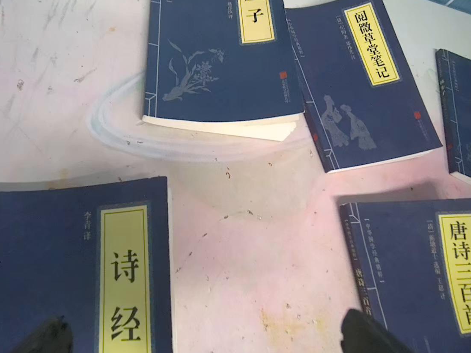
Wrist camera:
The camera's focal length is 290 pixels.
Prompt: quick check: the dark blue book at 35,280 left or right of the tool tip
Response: left

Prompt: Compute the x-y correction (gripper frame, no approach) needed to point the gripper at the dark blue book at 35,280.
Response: 9.7 cm to the left; 4.5 cm down

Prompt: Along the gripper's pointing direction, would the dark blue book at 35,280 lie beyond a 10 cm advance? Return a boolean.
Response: false

